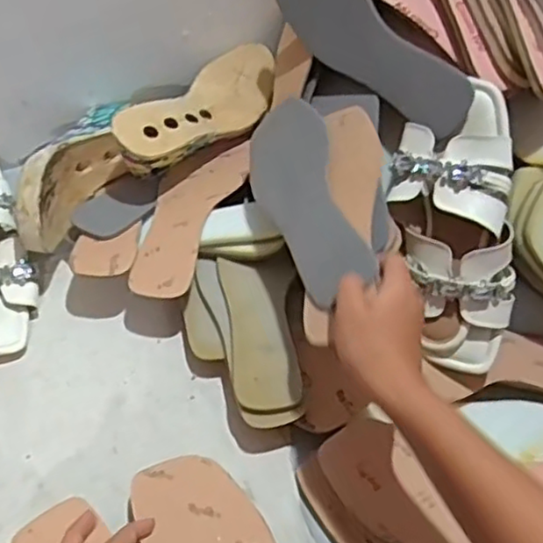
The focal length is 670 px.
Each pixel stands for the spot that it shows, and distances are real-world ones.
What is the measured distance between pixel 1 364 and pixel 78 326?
7.8 cm

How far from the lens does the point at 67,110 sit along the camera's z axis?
0.74 m

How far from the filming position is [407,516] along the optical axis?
1.700ft

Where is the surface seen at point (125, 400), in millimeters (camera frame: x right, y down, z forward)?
(-134, 118, 611)

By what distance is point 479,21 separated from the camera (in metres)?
0.57

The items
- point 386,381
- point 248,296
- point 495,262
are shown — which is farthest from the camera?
point 248,296

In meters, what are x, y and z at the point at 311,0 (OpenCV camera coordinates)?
(0.038, -0.258, 0.645)

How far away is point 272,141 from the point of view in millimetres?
620

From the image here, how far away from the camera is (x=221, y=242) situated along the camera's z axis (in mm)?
649

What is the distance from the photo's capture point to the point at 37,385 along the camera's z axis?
24.16 inches

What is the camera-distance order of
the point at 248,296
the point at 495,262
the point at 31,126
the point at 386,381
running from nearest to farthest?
the point at 386,381 < the point at 495,262 < the point at 248,296 < the point at 31,126

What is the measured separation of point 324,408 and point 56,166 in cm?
34.3

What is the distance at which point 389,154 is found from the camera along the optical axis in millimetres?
590

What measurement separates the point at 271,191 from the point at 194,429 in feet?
0.73

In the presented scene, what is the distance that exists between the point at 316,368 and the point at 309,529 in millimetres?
135

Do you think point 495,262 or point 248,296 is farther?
point 248,296

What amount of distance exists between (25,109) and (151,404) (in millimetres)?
350

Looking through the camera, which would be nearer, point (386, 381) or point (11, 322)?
point (386, 381)

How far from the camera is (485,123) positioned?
56.9cm

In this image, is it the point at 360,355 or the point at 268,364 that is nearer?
the point at 360,355

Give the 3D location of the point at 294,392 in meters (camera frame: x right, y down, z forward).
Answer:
(0.020, 0.104, 0.572)

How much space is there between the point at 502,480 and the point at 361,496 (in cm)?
15.6

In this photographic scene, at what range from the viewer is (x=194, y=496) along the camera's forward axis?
53.0cm
